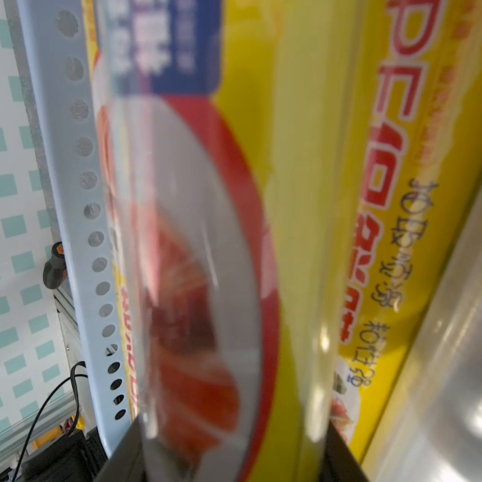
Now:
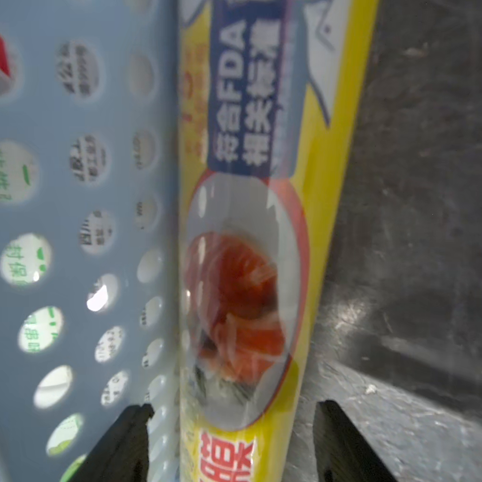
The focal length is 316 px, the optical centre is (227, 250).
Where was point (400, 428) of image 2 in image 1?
out of view
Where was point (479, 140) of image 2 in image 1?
out of view
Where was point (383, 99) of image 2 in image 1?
out of view
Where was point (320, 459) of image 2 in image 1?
moved
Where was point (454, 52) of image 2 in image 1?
out of view
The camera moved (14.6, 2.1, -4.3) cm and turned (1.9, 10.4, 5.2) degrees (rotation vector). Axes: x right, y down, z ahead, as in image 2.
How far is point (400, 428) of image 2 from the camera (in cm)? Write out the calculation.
Match in image 1: out of view, so can't triangulate
Depth ≈ 10.4 cm
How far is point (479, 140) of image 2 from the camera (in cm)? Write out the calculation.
Match in image 1: out of view, so can't triangulate
Depth ≈ 7.1 cm
